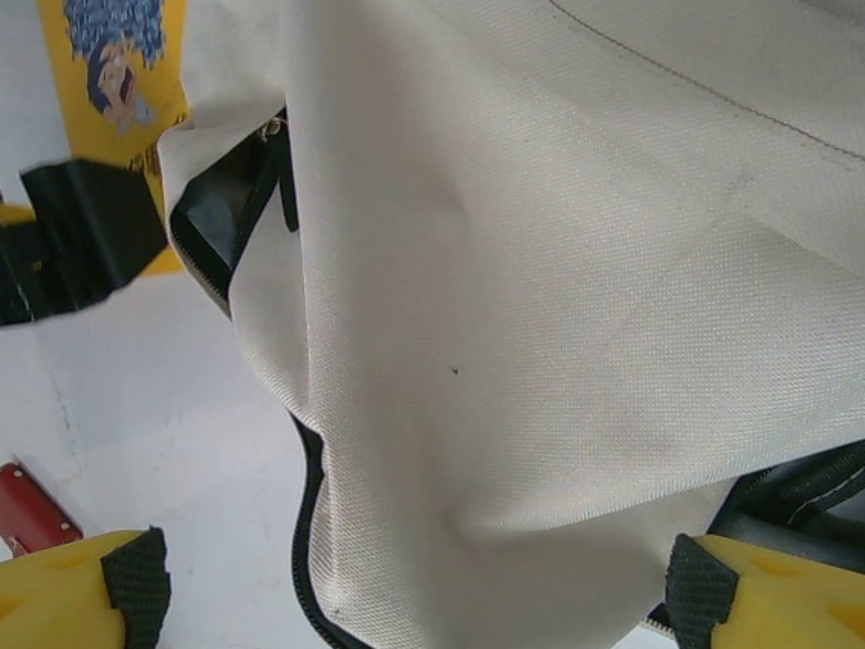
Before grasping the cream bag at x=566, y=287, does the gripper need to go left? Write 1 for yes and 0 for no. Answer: 0
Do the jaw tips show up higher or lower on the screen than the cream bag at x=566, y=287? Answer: lower
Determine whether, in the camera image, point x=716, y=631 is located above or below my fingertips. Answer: below
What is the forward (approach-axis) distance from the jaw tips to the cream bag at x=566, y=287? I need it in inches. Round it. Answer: approximately 4 inches
